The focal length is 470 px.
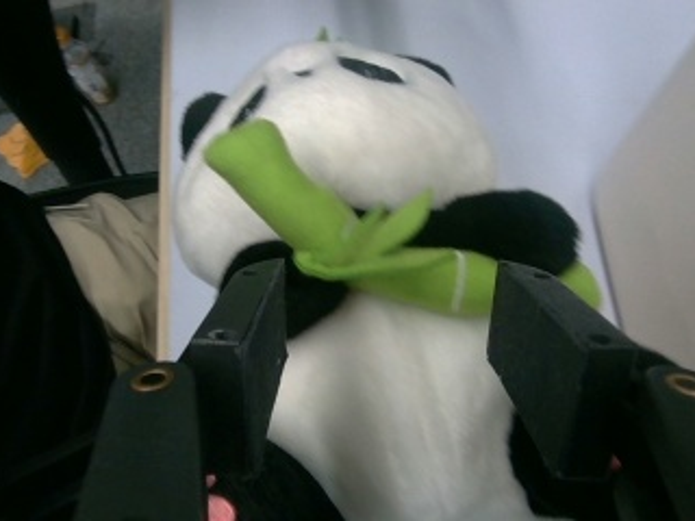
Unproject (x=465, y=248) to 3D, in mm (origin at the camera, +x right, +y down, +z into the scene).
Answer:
(36, -4, 143)

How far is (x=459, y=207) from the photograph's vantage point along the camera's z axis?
6.10 inches

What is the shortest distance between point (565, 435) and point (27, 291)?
1.148ft

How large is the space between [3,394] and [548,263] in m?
0.319

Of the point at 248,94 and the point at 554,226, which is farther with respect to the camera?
the point at 248,94

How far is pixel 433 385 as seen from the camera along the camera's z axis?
130 mm

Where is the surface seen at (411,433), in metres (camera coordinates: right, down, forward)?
(0.017, 0.046, 0.126)

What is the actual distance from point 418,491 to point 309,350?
4.8cm

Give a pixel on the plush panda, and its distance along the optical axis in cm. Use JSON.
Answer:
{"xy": [372, 415], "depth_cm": 12.7}

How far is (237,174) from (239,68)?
0.236 m

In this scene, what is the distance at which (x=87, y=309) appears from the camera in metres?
0.355

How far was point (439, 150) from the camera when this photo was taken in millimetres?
168

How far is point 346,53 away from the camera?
0.190 metres

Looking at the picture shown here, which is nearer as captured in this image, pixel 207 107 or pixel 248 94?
pixel 248 94

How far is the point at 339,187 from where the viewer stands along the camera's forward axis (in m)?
0.154

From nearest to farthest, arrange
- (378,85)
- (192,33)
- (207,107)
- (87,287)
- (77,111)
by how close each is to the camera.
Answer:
(378,85) < (207,107) < (192,33) < (87,287) < (77,111)

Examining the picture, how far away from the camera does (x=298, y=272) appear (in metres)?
0.124

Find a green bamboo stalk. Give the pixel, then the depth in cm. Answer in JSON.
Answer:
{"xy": [350, 231], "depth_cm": 12.8}

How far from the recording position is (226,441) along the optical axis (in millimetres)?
73
